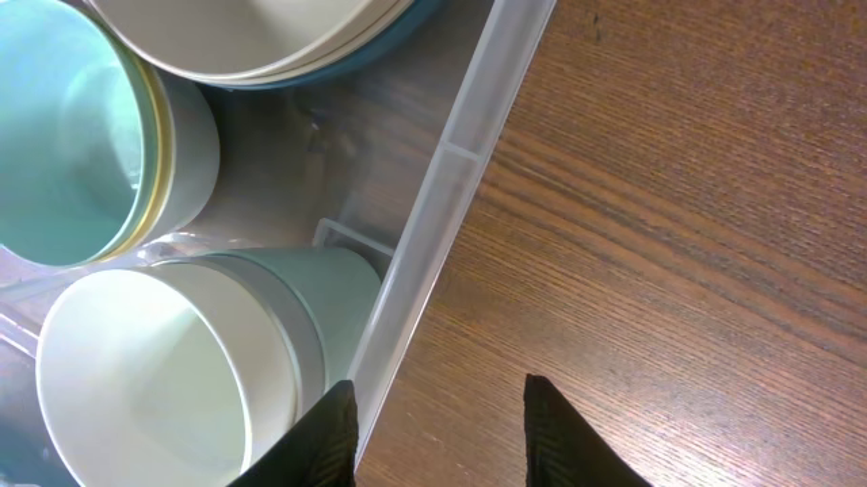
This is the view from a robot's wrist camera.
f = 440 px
**In the direction the fingers point, how far is the cup @ (151, 372) ahead of the jaws in centimeters? A rough figure will do. Leave out the unit.**
4

**What's the move from fingertips to the mint bowl @ (61, 129), per gripper axis in centimeters? A rough figure will do.**
left: 21, up: 3 and forward: 17

**Is the cup @ (151, 372) on the left or right of the gripper as seen in the photo?**
left

